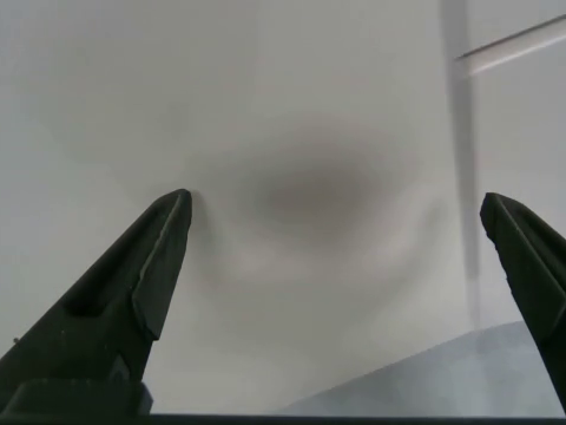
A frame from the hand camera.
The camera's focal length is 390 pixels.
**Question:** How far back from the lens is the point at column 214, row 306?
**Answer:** approx. 23.6cm

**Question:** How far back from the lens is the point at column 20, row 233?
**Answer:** approx. 16.3cm

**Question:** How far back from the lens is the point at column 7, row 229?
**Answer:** approx. 16.1cm

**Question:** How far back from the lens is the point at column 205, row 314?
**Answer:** approx. 24.4cm

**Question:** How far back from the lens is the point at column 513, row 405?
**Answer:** approx. 50.3cm

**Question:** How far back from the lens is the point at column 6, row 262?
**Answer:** approx. 17.9cm

